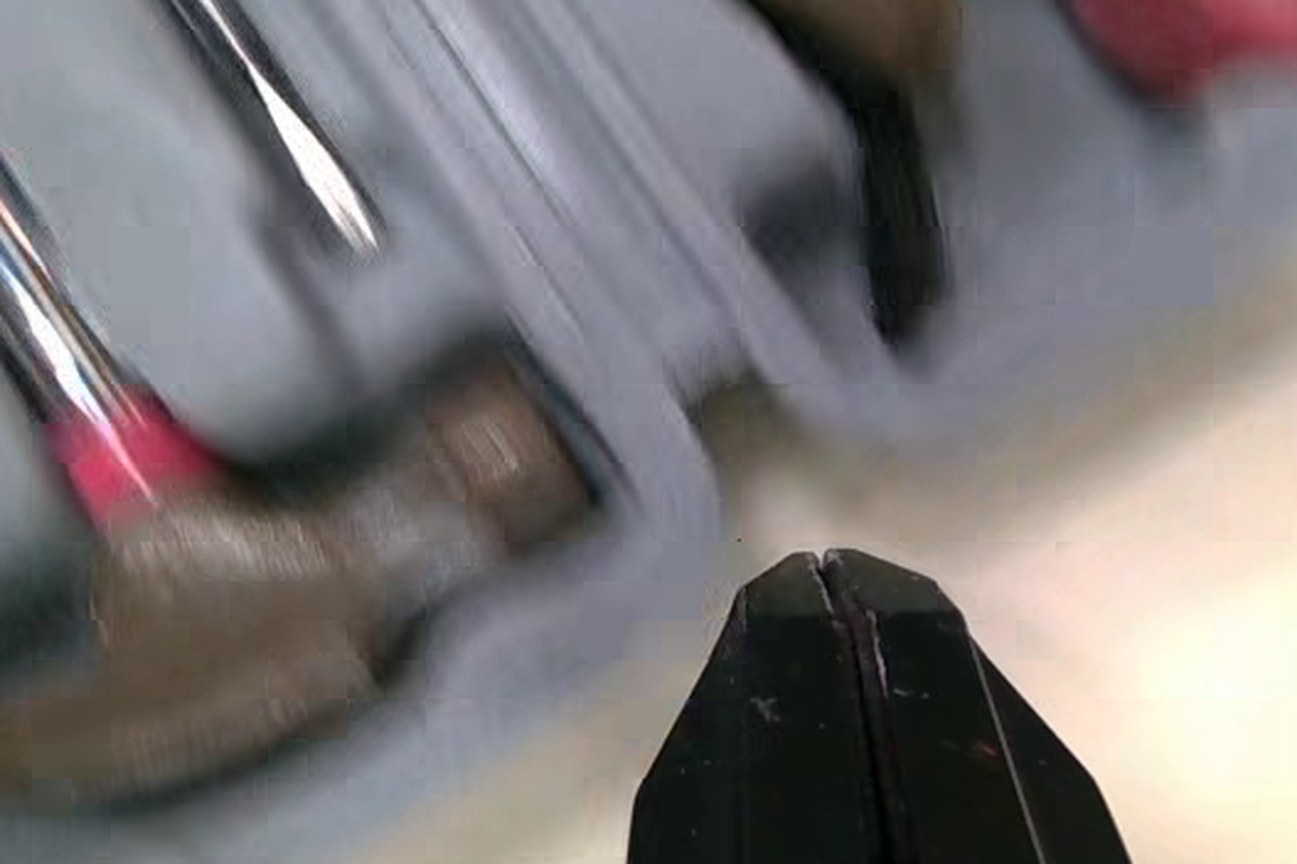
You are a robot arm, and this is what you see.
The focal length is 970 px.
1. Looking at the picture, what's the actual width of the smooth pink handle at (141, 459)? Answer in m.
0.012 meters
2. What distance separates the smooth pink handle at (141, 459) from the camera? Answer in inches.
3.8 inches
